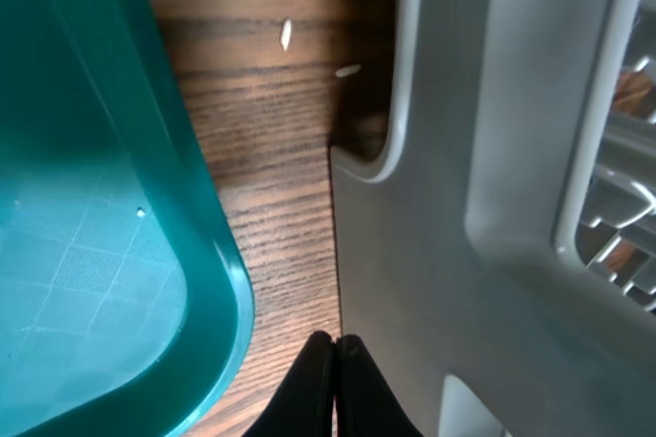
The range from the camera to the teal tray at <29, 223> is 98 mm.
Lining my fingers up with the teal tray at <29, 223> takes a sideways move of 69 mm to the left.
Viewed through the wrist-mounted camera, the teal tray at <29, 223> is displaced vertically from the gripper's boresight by 24 mm up.
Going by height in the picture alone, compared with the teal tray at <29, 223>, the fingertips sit lower.
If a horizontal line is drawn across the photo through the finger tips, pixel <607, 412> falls below it.
